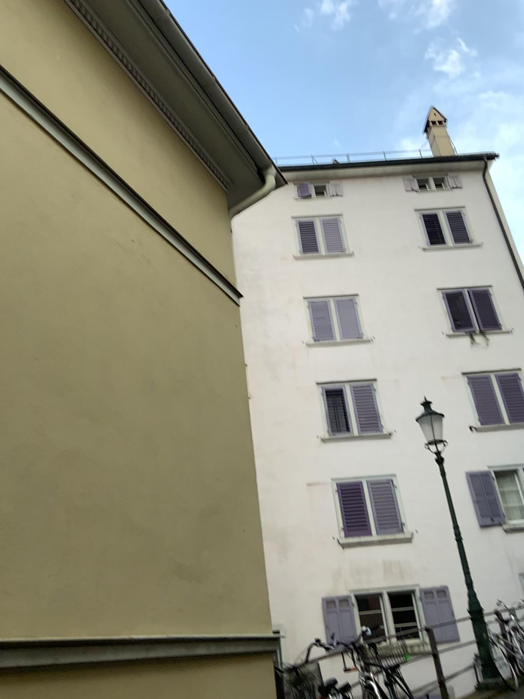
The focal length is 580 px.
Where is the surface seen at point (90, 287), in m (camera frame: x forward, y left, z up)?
(3.50, 1.04, 0.37)

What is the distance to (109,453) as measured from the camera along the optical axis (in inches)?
126

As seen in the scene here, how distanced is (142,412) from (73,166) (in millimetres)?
1622

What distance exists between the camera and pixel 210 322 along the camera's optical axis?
493cm

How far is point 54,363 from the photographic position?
303 centimetres

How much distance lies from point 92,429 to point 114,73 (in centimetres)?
303

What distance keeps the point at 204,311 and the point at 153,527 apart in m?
2.05

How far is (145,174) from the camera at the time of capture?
15.1ft

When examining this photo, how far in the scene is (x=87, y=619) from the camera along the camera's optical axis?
2709mm

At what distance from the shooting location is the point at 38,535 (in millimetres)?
2594

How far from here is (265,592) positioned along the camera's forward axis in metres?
4.41

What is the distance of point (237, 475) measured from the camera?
4.53 meters

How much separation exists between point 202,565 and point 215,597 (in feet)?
0.80

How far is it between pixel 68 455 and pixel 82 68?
2867 mm

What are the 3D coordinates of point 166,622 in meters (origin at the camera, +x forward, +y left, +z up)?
(3.22, 0.53, -1.52)

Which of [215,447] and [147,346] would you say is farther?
[215,447]

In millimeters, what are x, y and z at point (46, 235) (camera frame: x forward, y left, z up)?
(3277, 1216, 633)

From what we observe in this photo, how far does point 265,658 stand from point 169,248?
3079mm

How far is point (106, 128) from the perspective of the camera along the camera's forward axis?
424cm
